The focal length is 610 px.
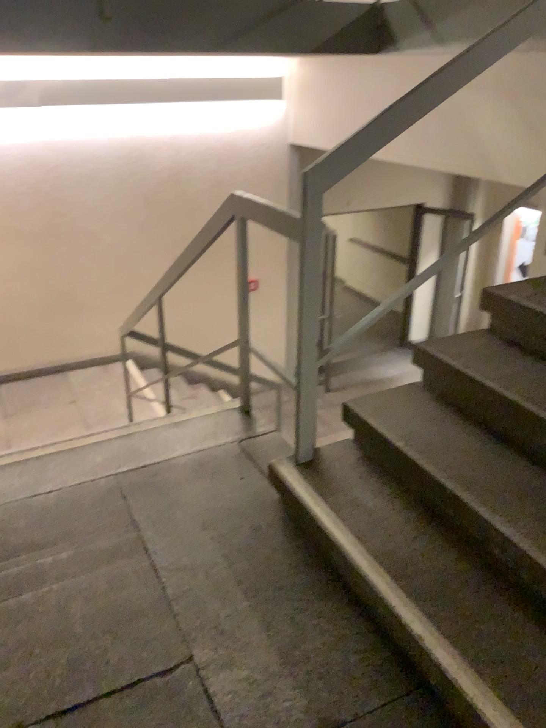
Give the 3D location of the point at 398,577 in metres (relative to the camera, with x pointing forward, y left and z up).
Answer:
(1.57, -0.33, -0.57)

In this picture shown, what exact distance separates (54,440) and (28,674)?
1053mm

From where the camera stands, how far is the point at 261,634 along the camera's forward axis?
160 centimetres

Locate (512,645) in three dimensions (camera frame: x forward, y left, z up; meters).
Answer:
(1.38, -0.55, -0.66)

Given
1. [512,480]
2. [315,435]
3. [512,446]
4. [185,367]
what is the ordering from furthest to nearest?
[185,367] → [315,435] → [512,446] → [512,480]

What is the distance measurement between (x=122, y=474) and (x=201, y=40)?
311cm

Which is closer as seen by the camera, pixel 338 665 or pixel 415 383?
pixel 338 665

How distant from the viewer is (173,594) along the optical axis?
173 centimetres

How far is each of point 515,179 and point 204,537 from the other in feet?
11.6

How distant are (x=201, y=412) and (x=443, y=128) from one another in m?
3.17

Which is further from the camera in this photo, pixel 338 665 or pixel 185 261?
pixel 185 261

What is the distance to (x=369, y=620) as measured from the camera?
5.37 ft

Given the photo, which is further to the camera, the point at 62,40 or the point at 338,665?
the point at 62,40

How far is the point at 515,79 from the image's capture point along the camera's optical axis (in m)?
4.11

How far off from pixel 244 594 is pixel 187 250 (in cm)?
152

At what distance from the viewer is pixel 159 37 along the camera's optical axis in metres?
3.92

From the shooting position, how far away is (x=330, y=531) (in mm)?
1717

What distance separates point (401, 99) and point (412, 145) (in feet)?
11.1

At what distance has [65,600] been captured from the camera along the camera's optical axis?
5.65ft

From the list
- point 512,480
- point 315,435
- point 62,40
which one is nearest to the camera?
point 512,480

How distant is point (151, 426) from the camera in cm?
254

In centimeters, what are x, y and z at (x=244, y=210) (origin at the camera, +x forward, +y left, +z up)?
(212, 10, 51)

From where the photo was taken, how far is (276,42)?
418 cm
